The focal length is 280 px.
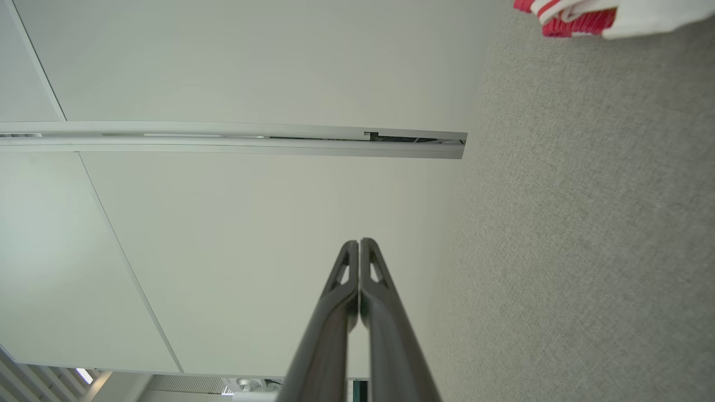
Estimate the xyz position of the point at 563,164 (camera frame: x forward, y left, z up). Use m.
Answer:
(0.174, -0.134, 0.037)

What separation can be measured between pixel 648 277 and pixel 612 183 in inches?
1.97

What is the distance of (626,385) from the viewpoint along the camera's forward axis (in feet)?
0.414

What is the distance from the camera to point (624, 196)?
13.3cm

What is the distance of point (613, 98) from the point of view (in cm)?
14.0

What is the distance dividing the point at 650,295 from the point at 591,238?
4.1cm

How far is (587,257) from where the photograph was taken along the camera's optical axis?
0.502 feet

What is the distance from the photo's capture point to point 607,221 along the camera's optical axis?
0.142m

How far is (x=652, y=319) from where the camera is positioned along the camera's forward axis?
0.117 m

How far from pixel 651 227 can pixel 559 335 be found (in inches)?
3.38

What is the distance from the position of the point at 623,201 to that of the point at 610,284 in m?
0.043

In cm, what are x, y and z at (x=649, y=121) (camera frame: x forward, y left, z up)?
(12.2, -13.8, 4.7)

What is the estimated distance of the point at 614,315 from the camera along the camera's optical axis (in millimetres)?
136

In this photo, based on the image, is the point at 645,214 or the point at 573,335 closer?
the point at 645,214

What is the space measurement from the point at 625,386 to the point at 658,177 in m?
0.102

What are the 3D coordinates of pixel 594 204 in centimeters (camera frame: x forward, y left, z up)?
(15.0, -13.4, 1.0)

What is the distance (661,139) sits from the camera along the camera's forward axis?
117 mm

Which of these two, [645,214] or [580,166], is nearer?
[645,214]

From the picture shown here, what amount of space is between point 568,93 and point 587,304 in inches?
5.17

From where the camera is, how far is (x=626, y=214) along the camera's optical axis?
5.19 inches
